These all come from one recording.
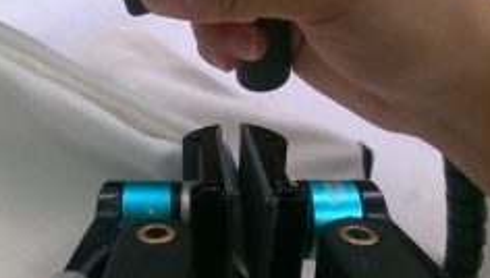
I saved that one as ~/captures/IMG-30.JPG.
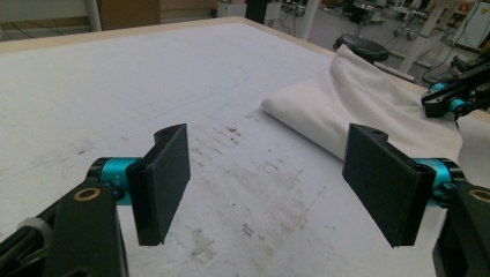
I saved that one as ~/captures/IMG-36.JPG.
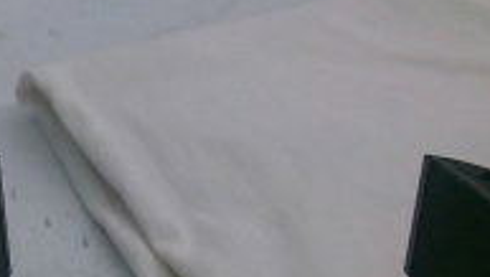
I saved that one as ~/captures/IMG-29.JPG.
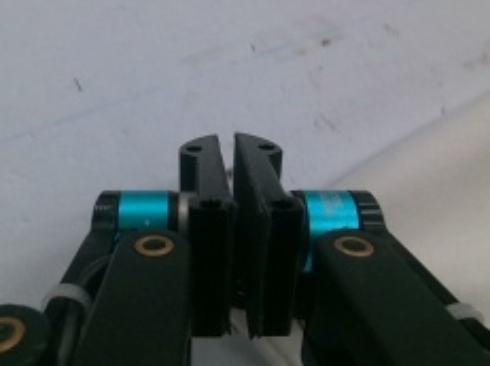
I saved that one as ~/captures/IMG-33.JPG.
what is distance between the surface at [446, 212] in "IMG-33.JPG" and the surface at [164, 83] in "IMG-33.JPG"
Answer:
About 97 millimetres apart.
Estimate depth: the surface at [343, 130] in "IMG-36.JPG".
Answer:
232 millimetres or so.
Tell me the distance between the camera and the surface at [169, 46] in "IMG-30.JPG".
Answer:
Maybe 303 millimetres.
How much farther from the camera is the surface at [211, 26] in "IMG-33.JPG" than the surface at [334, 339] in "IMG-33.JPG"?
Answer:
98 millimetres farther.
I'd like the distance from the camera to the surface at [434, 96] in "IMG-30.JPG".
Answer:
The camera is 158 millimetres from the surface at [434, 96] in "IMG-30.JPG".
